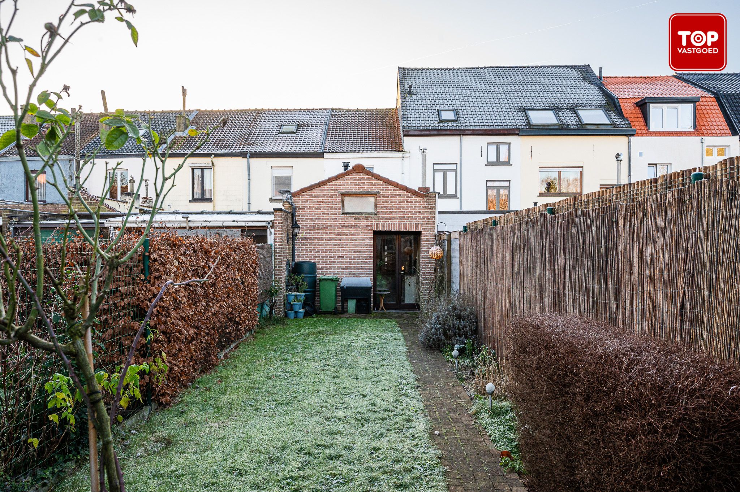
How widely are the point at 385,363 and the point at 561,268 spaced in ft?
11.5

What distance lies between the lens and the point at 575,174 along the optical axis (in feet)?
65.6

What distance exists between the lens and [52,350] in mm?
1522

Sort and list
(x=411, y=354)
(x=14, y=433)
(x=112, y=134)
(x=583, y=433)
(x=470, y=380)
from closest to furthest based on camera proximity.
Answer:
(x=112, y=134)
(x=583, y=433)
(x=14, y=433)
(x=470, y=380)
(x=411, y=354)

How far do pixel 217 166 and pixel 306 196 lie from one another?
897 centimetres

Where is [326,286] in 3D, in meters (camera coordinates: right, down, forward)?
(-1.20, 1.09, 12.56)

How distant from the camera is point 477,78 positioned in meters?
23.9

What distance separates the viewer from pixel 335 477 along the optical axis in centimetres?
353

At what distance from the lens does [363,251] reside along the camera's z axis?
13094 mm

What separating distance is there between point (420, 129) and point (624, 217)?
56.6ft

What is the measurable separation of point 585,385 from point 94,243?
2295 millimetres

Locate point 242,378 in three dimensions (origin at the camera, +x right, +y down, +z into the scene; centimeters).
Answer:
(-172, 180, 625)

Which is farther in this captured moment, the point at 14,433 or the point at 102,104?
the point at 102,104

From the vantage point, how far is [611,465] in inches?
83.5

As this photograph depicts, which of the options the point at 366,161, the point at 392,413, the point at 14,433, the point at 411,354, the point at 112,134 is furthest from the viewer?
the point at 366,161

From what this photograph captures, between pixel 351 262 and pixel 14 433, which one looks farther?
pixel 351 262

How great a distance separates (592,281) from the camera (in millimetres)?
3816

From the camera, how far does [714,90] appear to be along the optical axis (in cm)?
2245

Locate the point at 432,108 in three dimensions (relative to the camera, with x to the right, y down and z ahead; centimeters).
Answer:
(292, -640, 2145)

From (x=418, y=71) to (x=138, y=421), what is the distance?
75.6 feet

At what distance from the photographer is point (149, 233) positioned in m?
5.22

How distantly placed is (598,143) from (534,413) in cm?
1971

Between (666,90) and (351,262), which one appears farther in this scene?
(666,90)
